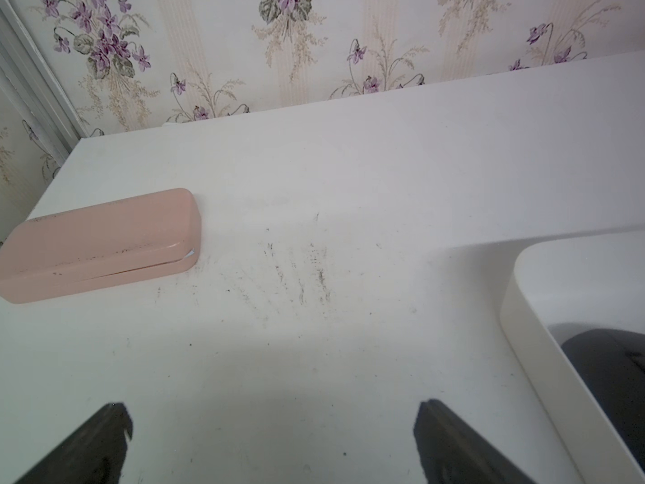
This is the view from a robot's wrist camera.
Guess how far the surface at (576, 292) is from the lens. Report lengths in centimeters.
about 21 centimeters
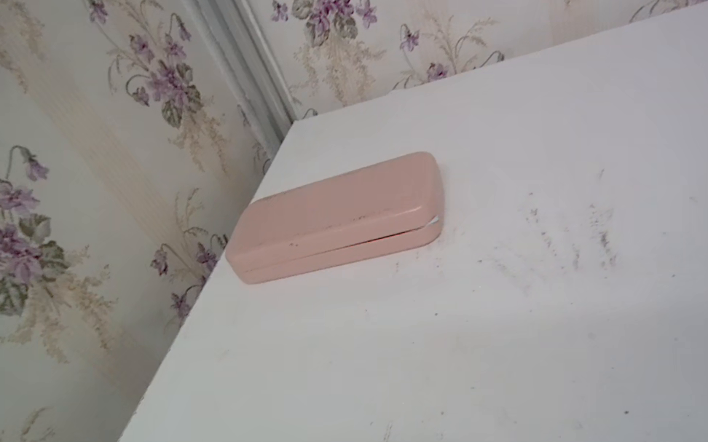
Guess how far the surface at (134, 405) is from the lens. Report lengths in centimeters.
about 38 centimeters
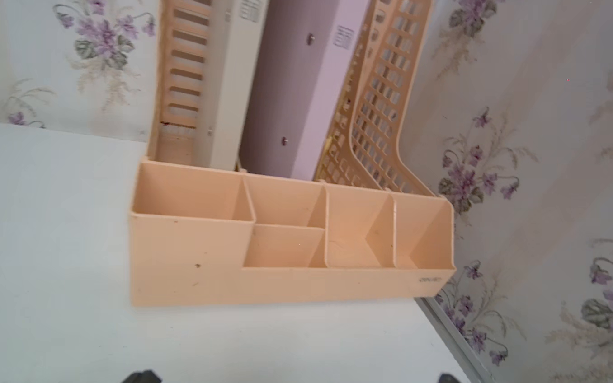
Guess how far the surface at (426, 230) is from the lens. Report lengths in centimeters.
about 38 centimeters
